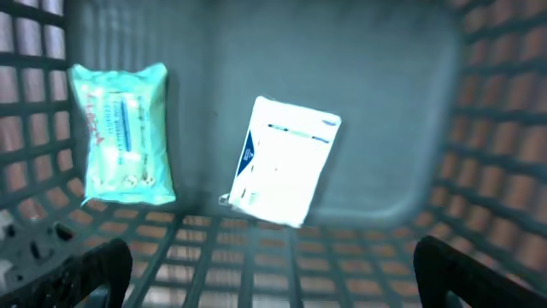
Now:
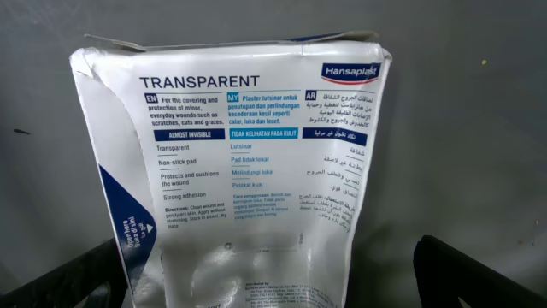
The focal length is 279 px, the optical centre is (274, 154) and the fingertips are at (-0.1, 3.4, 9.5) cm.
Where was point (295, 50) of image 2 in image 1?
[314, 115]
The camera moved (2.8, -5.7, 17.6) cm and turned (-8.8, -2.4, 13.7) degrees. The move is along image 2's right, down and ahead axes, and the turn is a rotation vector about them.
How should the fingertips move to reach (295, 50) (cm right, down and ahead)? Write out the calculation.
In image 1: (314, 115)
Lens distortion: small, but there's too little parallax to triangulate reliably
Depth by eye ≈ 7.8 cm
Right of the camera = (x - centre x) * depth / focal length = (295 - 274) * 7.8 / 279 = 0.6 cm
Down from the camera = (y - centre y) * depth / focal length = (50 - 154) * 7.8 / 279 = -2.9 cm
From the fingertips = (right, down, depth) - fingertips = (0.6, -2.9, 7.8) - (-0.1, 3.4, 9.5) = (0.7, -6.3, -1.7) cm
Would the fingertips close on that exact spot? no
